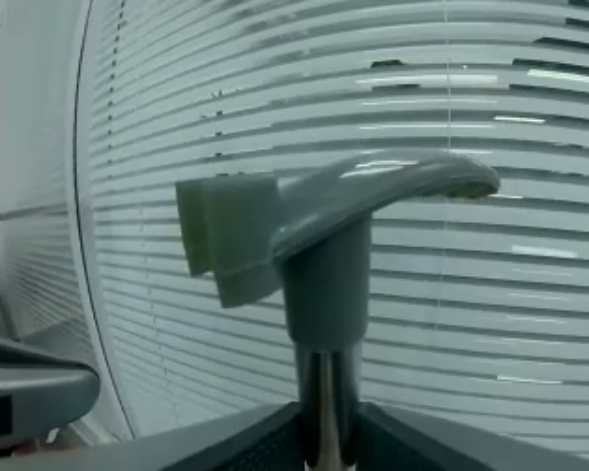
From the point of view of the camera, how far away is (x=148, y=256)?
0.361 m

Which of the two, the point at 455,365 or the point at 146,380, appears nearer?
the point at 455,365

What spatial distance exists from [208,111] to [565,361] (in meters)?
0.410

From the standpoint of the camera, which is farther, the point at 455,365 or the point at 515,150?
the point at 455,365

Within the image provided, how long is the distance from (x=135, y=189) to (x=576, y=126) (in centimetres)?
45.9

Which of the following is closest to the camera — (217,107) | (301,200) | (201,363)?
(301,200)

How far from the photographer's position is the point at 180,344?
1.177ft

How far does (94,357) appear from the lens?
18.52 inches

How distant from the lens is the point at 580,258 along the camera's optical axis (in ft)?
0.487

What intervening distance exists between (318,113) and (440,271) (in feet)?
0.542

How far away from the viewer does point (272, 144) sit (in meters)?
0.258

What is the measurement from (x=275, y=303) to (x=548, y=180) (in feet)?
0.848

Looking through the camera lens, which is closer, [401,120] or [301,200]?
[301,200]

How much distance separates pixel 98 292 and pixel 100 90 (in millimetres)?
316

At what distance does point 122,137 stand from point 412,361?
43.9 cm

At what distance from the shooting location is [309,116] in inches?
9.38

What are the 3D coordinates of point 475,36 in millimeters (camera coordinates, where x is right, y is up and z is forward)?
(129, 156, 168)

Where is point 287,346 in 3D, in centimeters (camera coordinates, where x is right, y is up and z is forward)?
(-1.0, -11.4, 27.8)

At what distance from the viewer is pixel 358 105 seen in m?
0.218

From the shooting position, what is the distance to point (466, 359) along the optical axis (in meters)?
0.196

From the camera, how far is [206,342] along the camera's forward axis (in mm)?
333

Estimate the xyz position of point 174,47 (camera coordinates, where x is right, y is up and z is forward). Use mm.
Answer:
(-144, 221, 303)

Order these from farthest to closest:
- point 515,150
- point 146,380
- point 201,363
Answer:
point 146,380, point 201,363, point 515,150
